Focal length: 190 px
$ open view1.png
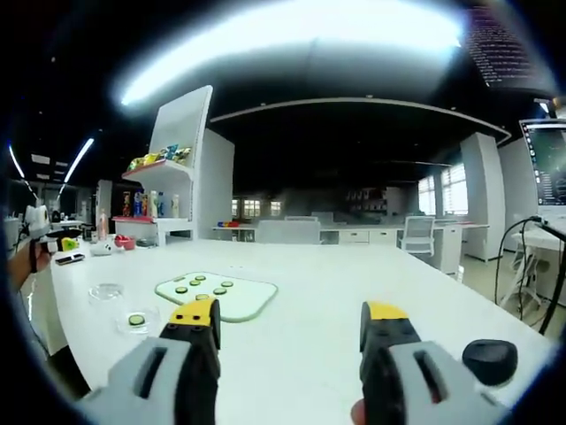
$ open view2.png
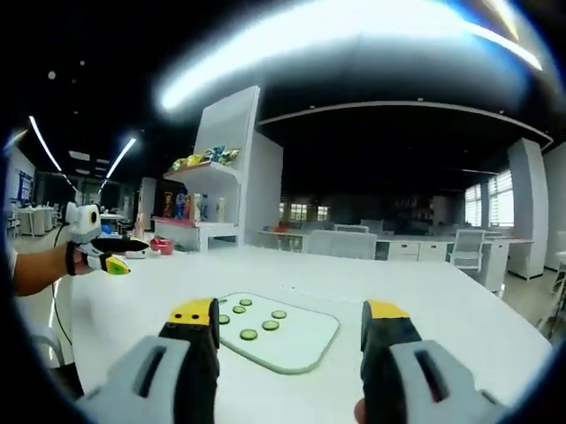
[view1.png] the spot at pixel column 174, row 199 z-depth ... 1.15 m
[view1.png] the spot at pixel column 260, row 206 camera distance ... 4.31 m
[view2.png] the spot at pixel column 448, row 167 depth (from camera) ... 3.10 m
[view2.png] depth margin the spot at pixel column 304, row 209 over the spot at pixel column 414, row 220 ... 0.91 m
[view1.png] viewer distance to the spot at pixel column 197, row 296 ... 0.34 m
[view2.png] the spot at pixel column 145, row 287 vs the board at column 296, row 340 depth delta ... 0.10 m
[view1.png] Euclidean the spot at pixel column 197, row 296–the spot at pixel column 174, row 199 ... 1.07 m
